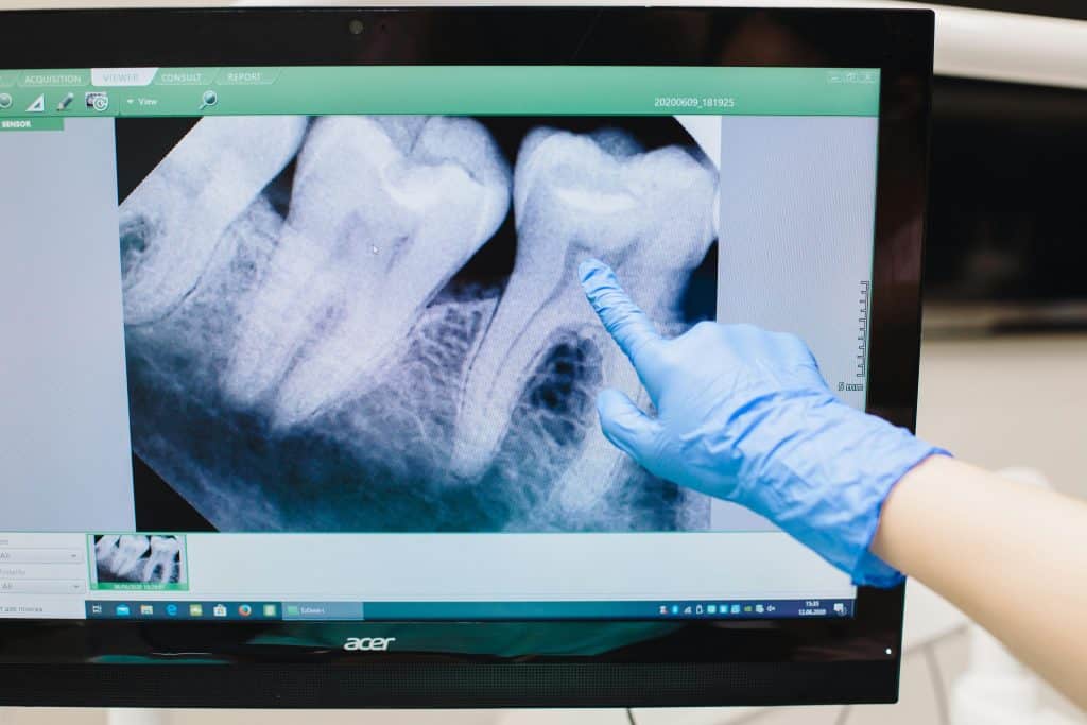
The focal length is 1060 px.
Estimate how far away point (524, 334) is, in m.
0.512
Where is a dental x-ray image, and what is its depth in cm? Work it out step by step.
Location: (404, 316)
Opposite edges: (126, 329), (713, 304)
Apparent span = √((713 - 126)² + (329 - 304)²) = 588 px
True span ≈ 28.1 cm
Distance from the camera = focal length × true span / apparent span = 1060 × 28.1 / 588 = 50.7 cm
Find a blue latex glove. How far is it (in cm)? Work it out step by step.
Location: (756, 429)
Opposite edges: (583, 286), (899, 573)
Apparent span = √((899 - 583)² + (573 - 286)²) = 427 px
True span ≈ 20.1 cm
Distance from the camera = focal length × true span / apparent span = 1060 × 20.1 / 427 = 49.9 cm
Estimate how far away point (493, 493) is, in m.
0.518
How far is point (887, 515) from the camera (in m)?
0.459
